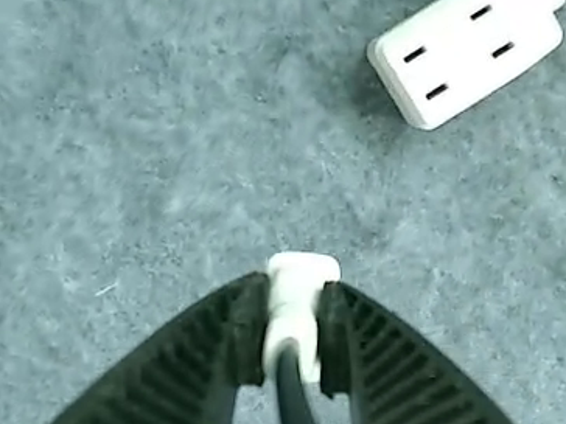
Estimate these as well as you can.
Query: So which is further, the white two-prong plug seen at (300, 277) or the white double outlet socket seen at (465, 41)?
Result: The white double outlet socket.
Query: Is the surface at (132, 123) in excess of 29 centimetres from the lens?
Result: Nope.
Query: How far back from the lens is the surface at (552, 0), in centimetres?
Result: Approx. 19.3 centimetres.
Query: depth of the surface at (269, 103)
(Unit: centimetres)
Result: Approx. 20.9 centimetres.
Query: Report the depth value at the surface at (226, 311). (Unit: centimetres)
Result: Approx. 12.2 centimetres.
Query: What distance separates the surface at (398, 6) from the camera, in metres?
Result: Approx. 0.205 metres.
